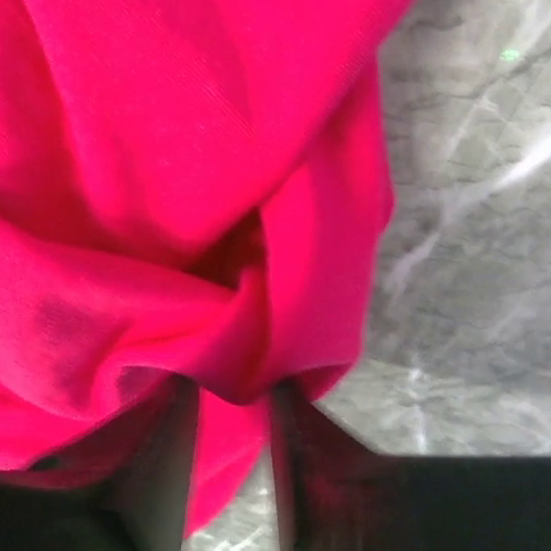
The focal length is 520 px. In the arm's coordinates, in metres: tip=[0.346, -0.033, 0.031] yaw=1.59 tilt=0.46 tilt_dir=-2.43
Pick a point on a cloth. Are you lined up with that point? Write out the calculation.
Cloth: at (89, 190)
Where the gripper would land: (232, 368)
Gap right in the picture ≈ -0.044 m
Gap up in the picture ≈ 0.045 m
Picture right, in the arm's axes = (cos(yaw), sin(yaw)) = (cos(1.59), sin(1.59)) = (-0.019, 1.000)
Picture up, in the arm's axes = (-sin(yaw), cos(yaw)) = (-1.000, -0.019)
Move = gap right · picture right + gap up · picture up = -0.044 · (-0.019, 1.000) + 0.045 · (-1.000, -0.019) = (-0.044, -0.045) m
New position = tip + move = (0.346, -0.033) + (-0.044, -0.045) = (0.302, -0.078) m
Distance to move = √((-0.044)² + (-0.045)²) = 0.063 m
Lined up (within 0.02 m)? 0.063 ≥ 0.02, so no
